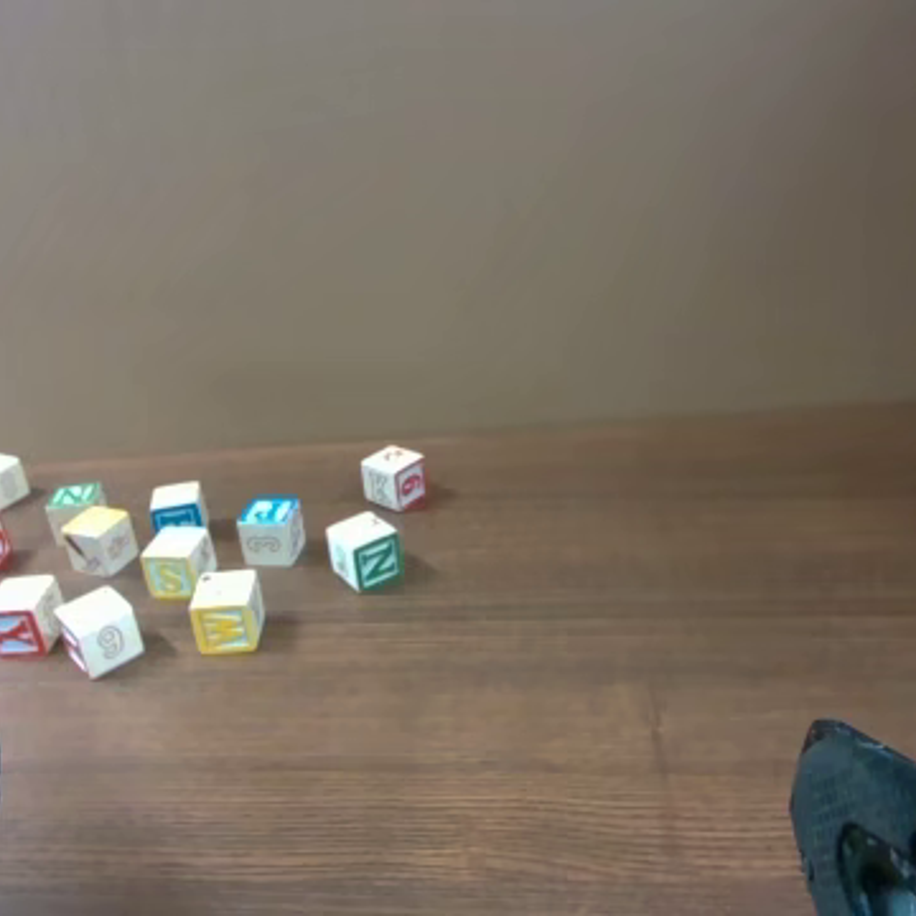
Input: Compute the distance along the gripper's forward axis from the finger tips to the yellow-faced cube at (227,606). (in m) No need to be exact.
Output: 0.27
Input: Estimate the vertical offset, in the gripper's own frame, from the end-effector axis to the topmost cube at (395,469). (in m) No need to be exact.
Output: down 0.15
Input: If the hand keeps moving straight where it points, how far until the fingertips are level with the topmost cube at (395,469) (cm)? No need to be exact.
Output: 40
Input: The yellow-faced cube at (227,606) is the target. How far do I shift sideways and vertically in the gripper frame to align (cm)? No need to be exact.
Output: left 9 and down 17
